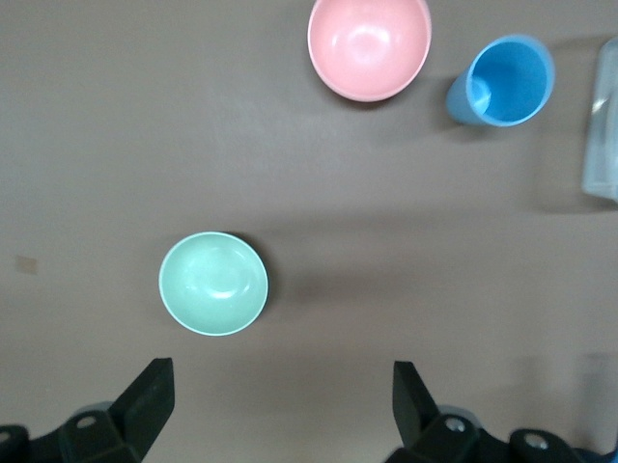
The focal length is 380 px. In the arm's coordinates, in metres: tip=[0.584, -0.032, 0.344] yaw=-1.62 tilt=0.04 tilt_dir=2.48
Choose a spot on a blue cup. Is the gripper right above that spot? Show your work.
Blue cup: at (505, 81)
Going straight down, the gripper lands at: (307, 237)
Error right in the picture ≈ 0.236 m
Error up in the picture ≈ 0.190 m
Picture right, in the arm's axes = (cos(yaw), sin(yaw)) = (cos(-1.62), sin(-1.62)) = (-0.049, -0.999)
Picture up, in the arm's axes = (-sin(yaw), cos(yaw)) = (0.999, -0.049)
Move = error right * picture right + error up * picture up = 0.236 * (-0.049, -0.999) + 0.190 * (0.999, -0.049) = (0.178, -0.245) m
New position = tip + move = (0.584, -0.032) + (0.178, -0.245) = (0.762, -0.277) m
Length of the move = sqrt(0.178^2 + (-0.245)^2) = 0.303 m
Lined up (within 0.02 m)? 0.303 >= 0.02, so no
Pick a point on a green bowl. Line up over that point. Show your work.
Green bowl: at (213, 284)
Going straight down, the gripper lands at: (307, 237)
Error right in the picture ≈ -0.131 m
Error up in the picture ≈ -0.063 m
Picture right, in the arm's axes = (cos(yaw), sin(yaw)) = (cos(-1.62), sin(-1.62)) = (-0.049, -0.999)
Picture up, in the arm's axes = (-sin(yaw), cos(yaw)) = (0.999, -0.049)
Move = error right * picture right + error up * picture up = -0.131 * (-0.049, -0.999) + (-0.063) * (0.999, -0.049) = (-0.057, 0.134) m
New position = tip + move = (0.584, -0.032) + (-0.057, 0.134) = (0.527, 0.102) m
Length of the move = sqrt((-0.057)^2 + 0.134^2) = 0.146 m
Lined up before the move (within 0.02 m)? 0.146 >= 0.02, so no
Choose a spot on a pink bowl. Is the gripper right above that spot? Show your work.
Pink bowl: at (369, 47)
Going straight down, the gripper lands at: (307, 237)
Error right in the picture ≈ 0.080 m
Error up in the picture ≈ 0.238 m
Picture right, in the arm's axes = (cos(yaw), sin(yaw)) = (cos(-1.62), sin(-1.62)) = (-0.049, -0.999)
Picture up, in the arm's axes = (-sin(yaw), cos(yaw)) = (0.999, -0.049)
Move = error right * picture right + error up * picture up = 0.080 * (-0.049, -0.999) + 0.238 * (0.999, -0.049) = (0.234, -0.092) m
New position = tip + move = (0.584, -0.032) + (0.234, -0.092) = (0.818, -0.124) m
Length of the move = sqrt(0.234^2 + (-0.092)^2) = 0.251 m
Lined up (within 0.02 m)? 0.251 >= 0.02, so no
